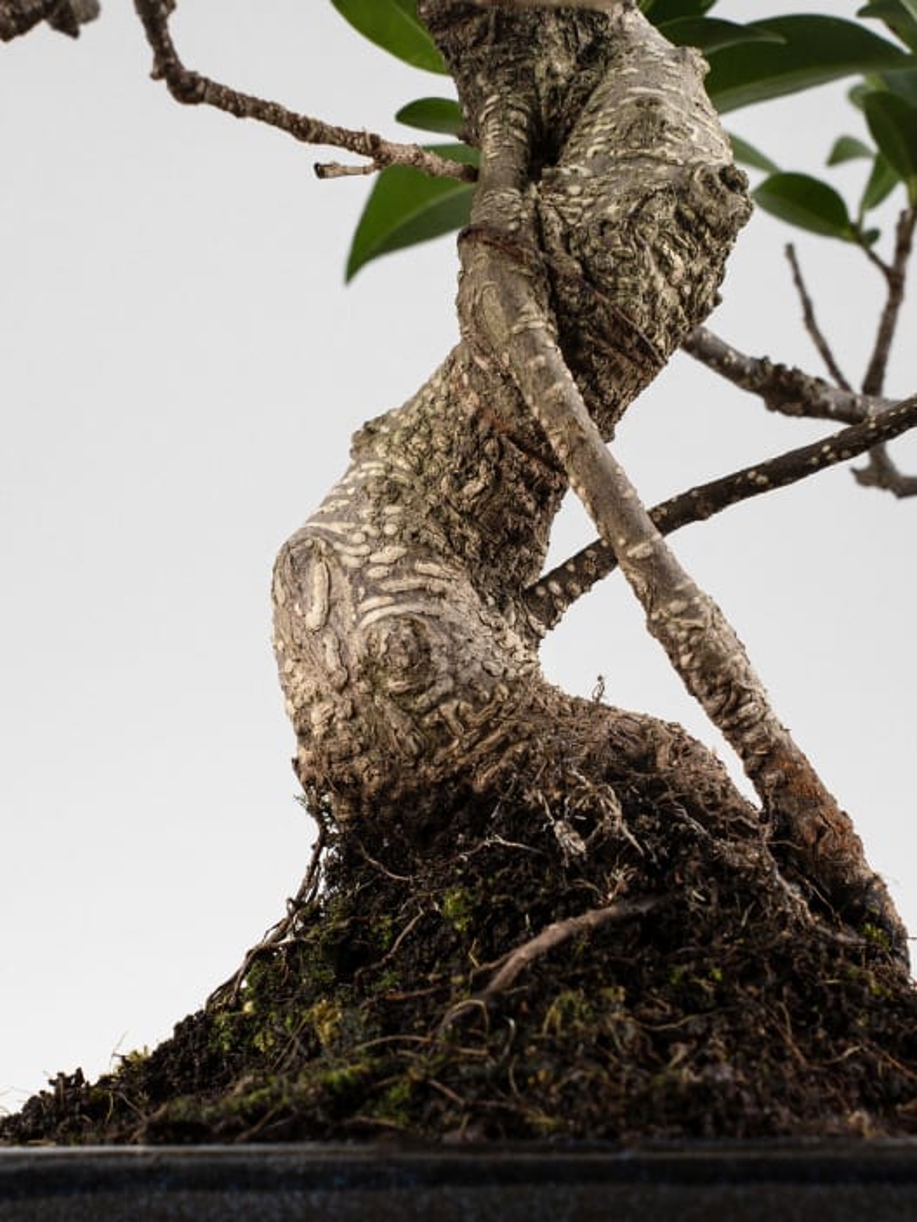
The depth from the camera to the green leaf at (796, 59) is 18 inches.
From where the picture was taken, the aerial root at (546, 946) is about 13 inches away.
